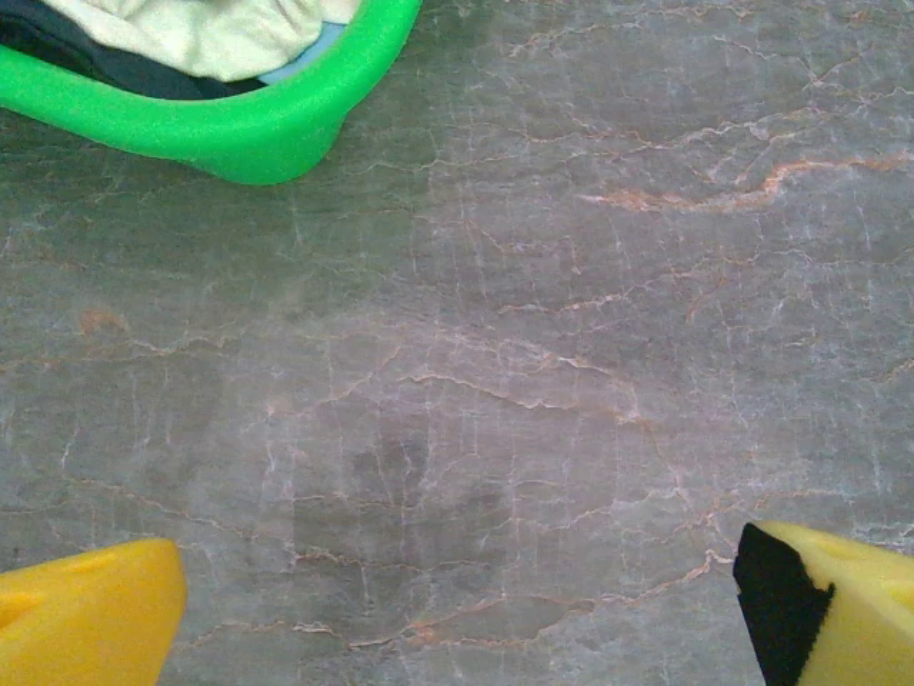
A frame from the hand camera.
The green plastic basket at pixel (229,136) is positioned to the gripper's left.
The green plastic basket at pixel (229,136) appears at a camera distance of 6 in.
